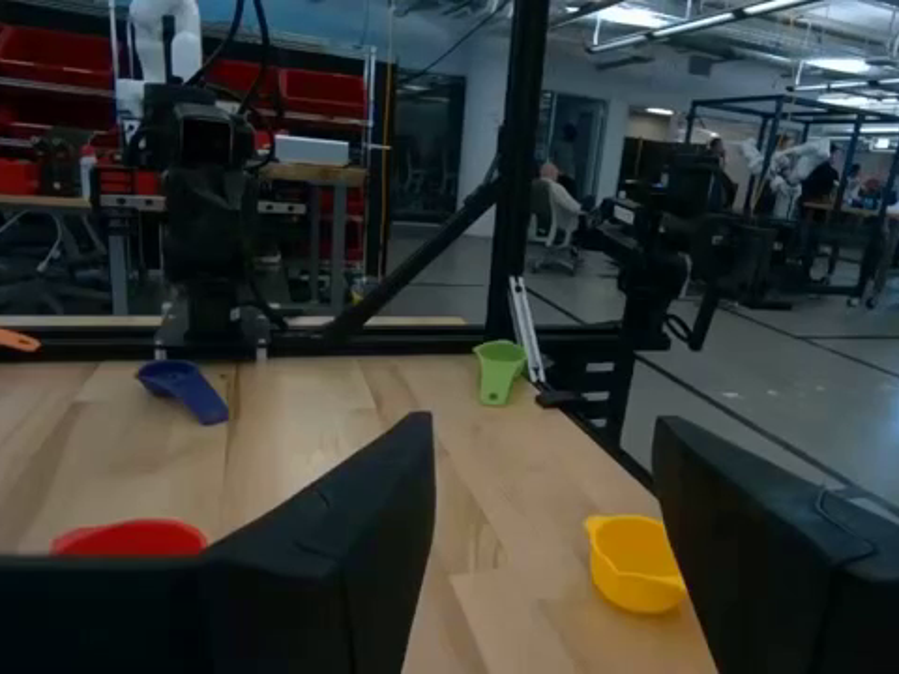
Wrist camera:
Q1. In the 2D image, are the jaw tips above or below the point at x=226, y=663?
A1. above

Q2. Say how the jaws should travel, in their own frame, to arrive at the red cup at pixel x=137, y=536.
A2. left by 8.4 inches, down by 6.3 inches, forward by 7.1 inches

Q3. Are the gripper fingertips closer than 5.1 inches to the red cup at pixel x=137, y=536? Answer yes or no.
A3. no

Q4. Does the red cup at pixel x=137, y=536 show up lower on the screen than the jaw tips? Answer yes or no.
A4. yes

